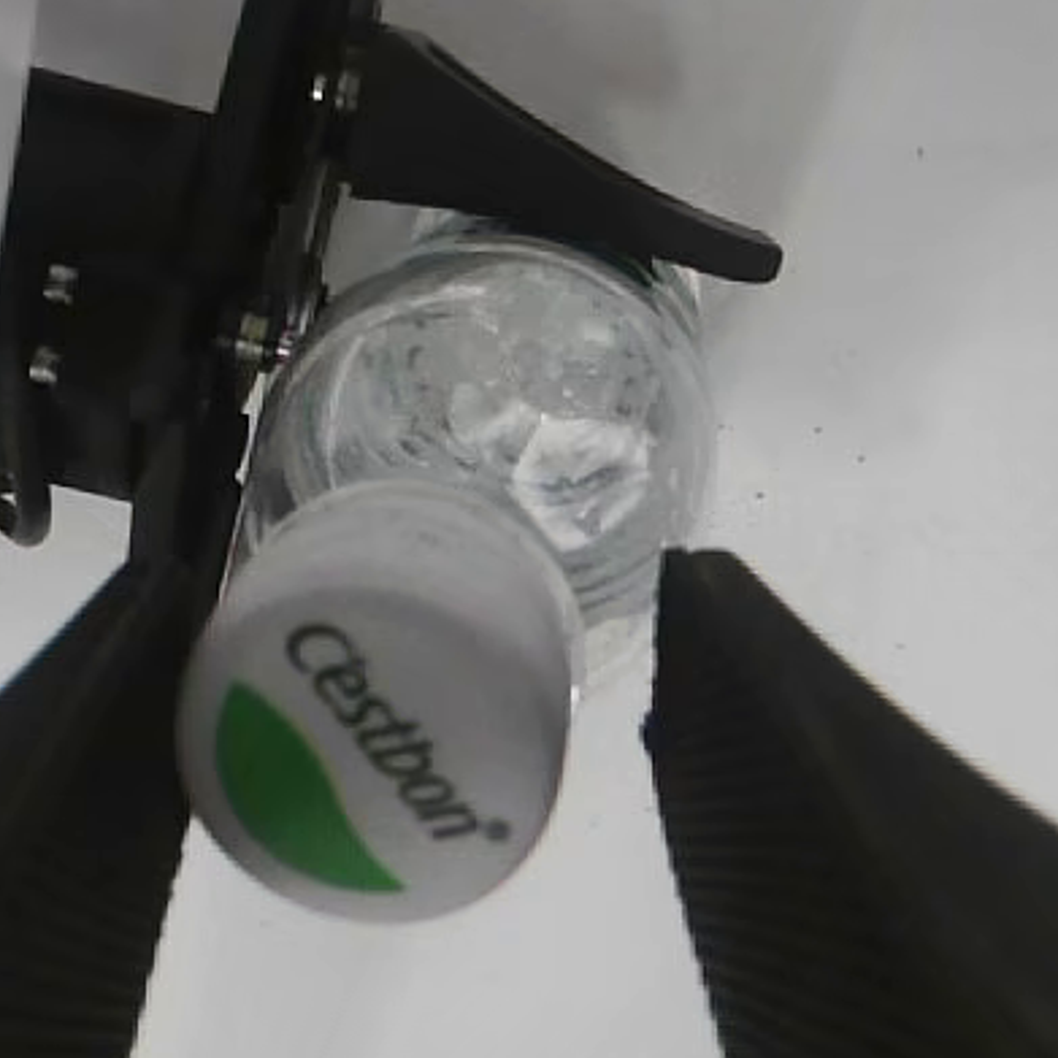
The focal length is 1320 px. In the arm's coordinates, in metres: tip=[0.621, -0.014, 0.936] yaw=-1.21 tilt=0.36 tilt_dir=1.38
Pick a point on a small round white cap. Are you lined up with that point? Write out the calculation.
Small round white cap: at (380, 726)
Going straight down, the gripper lands at: (571, 435)
Gap right in the picture: about 0.011 m, ignoring height (the point only appears left of the landing spot because of the viewpoint)
Gap up in the picture: about 0.018 m, ignoring height (the point only appears below the landing spot because of the viewpoint)
Picture right, in the arm's axes = (cos(yaw), sin(yaw)) = (cos(-1.21), sin(-1.21)) = (0.353, -0.936)
Picture up, in the arm's axes = (-sin(yaw), cos(yaw)) = (0.936, 0.353)
Move = gap right * picture right + gap up * picture up = 0.011 * (0.353, -0.936) + 0.018 * (0.936, 0.353) = (0.021, -0.004) m
Target = tip + move = (0.621, -0.014) + (0.021, -0.004) = (0.642, -0.018) m
Length of the move = sqrt(0.021^2 + (-0.004)^2) = 0.021 m
Lined up (within 0.02 m)? 0.021 >= 0.02, so no
